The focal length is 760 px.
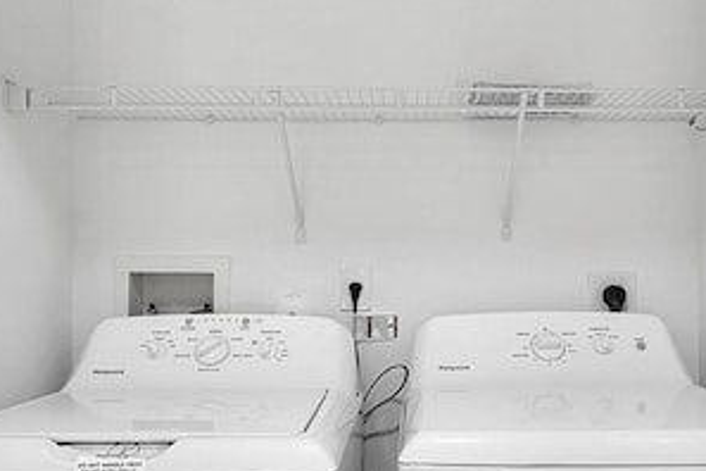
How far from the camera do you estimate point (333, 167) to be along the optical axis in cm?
208

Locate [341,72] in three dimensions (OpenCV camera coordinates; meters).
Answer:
(-0.03, -0.44, 2.10)

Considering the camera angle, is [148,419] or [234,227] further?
[234,227]

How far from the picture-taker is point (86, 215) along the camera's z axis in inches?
83.8

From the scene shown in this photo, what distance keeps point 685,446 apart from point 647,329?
0.66m

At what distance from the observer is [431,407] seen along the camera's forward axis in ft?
4.93

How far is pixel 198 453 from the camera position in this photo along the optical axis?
47.3 inches

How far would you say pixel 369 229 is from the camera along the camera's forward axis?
81.7 inches

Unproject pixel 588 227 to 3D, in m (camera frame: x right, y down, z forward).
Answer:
(0.65, -0.02, 2.04)

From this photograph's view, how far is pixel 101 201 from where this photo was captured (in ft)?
6.98

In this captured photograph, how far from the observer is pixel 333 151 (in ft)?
6.84

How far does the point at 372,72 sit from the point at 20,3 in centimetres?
88

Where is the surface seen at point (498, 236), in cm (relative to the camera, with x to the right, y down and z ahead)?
(40, 1, 206)

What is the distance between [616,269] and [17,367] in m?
1.54

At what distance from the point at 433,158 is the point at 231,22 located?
2.19 feet

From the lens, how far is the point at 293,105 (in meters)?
1.98

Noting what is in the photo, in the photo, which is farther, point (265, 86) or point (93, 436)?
point (265, 86)

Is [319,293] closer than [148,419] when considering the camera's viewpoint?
No

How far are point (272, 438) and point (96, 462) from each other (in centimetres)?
27

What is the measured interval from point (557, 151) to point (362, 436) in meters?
0.95

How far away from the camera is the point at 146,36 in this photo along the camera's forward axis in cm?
214
